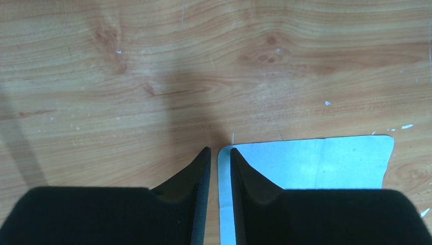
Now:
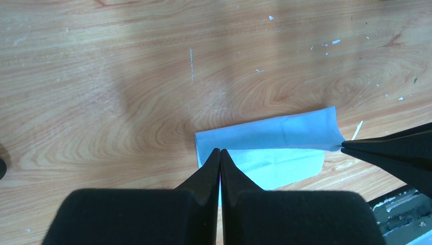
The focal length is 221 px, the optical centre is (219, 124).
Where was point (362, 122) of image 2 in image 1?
[429, 209]
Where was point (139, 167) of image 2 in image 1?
hidden
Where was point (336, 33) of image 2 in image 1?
[409, 117]
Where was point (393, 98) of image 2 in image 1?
out of view
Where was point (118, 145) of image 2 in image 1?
hidden
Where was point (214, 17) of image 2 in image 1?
[262, 104]
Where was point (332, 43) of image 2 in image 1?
[401, 128]
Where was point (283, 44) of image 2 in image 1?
[338, 129]
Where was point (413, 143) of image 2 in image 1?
moved
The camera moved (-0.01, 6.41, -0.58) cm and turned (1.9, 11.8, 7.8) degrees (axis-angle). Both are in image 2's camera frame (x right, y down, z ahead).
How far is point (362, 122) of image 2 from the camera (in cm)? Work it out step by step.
In image 1: (429, 209)
Lens distortion: small
Without the rotation = (429, 209) rotated by (-1.9, -11.8, -7.8) degrees = (365, 181)
Disparity in y = 181 - 122 = 59 px
Pixels from centre = 181 - 124 = 57 px
Depth = (focal length * move down - pixels from centre * move ahead) / disparity = (221 * 6.41 - 57 * (-0.58)) / 59 = (1416.61 - (-33.06)) / 59 = 1449.67 / 59 = 24.6 cm
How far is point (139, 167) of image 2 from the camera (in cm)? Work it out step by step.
In image 1: hidden, so can't triangulate
Depth: about 16.8 cm
